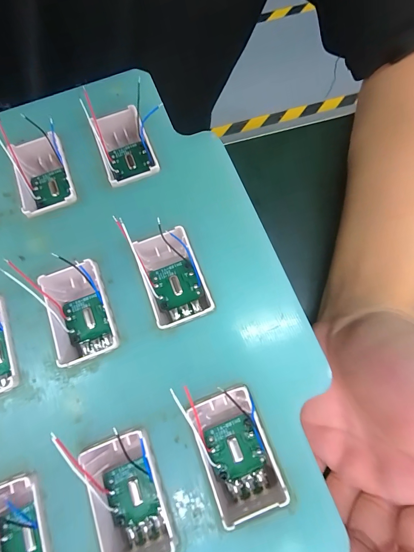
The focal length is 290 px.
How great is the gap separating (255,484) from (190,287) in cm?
6.4

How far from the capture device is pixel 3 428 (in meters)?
0.086

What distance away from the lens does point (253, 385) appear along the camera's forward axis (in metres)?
0.086

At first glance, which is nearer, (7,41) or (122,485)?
(122,485)

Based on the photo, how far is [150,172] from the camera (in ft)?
0.350

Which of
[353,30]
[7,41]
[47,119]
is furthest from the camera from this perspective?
[353,30]

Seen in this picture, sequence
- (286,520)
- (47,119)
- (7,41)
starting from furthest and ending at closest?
1. (7,41)
2. (47,119)
3. (286,520)

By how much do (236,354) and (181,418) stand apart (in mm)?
24

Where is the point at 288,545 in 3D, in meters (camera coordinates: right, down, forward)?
(0.021, 0.070, 0.075)

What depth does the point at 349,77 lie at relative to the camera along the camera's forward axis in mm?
268

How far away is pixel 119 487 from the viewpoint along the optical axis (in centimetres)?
8.7

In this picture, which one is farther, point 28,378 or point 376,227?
point 376,227

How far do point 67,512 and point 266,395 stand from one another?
0.206ft

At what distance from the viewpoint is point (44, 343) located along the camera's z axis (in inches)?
3.63

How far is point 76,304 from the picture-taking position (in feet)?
0.337

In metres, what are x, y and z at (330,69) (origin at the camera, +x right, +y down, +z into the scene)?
(0.116, -0.194, 0.273)

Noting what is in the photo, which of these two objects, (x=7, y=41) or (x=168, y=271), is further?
(x=7, y=41)

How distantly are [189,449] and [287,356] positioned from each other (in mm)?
39

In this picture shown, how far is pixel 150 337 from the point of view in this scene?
0.092 meters

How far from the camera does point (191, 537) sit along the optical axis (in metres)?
0.076

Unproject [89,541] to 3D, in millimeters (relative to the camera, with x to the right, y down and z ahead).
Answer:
(-31, 71, 77)

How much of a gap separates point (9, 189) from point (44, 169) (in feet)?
0.066
